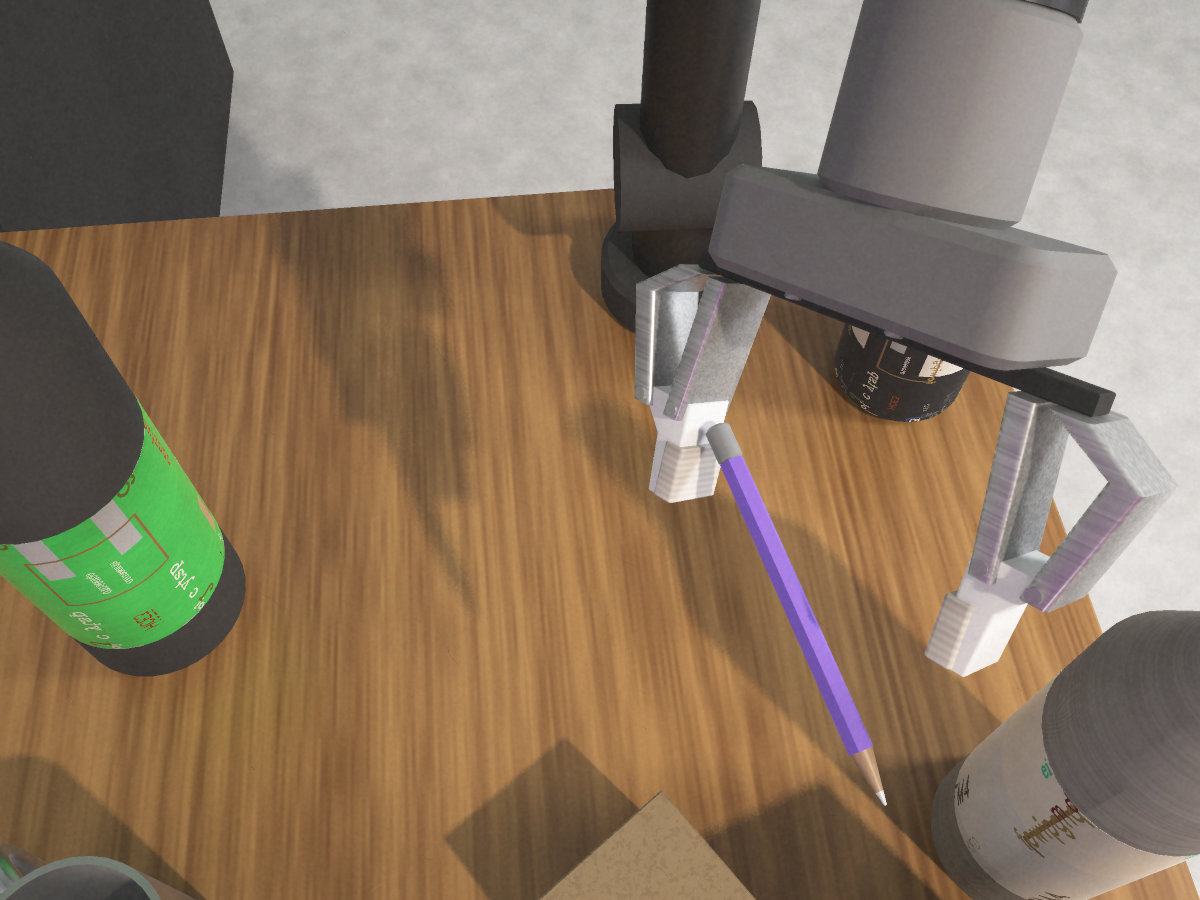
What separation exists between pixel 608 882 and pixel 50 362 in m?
0.293

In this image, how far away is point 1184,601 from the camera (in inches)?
53.76

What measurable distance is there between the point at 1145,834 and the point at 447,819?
12.05 inches

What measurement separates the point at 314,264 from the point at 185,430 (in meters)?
0.139

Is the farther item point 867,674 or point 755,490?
point 867,674

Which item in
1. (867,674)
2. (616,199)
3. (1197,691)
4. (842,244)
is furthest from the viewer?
(616,199)

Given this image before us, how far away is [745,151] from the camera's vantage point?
1.863ft

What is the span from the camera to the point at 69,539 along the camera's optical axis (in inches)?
16.98

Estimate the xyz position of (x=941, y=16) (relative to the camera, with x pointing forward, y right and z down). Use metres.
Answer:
(0.256, 0.081, -0.103)

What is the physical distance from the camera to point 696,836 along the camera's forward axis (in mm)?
454

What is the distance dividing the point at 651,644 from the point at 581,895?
15.3 cm

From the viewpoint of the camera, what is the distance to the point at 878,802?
0.527 meters

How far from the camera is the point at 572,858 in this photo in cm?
51.2

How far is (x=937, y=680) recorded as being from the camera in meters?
0.559

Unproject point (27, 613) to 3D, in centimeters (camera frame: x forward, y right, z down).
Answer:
(57.3, -30.4, 8.7)

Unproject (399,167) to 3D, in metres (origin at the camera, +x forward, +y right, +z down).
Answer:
(1.741, -0.323, -0.455)

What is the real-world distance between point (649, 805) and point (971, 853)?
0.146 m

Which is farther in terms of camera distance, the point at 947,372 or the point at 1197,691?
the point at 947,372

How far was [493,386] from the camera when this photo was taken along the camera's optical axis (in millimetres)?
650

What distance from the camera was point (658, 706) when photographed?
55.1 centimetres

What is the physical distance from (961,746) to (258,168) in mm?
1525

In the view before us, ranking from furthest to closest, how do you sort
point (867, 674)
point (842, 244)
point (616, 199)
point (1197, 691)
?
point (616, 199)
point (867, 674)
point (1197, 691)
point (842, 244)

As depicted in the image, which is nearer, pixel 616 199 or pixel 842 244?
pixel 842 244
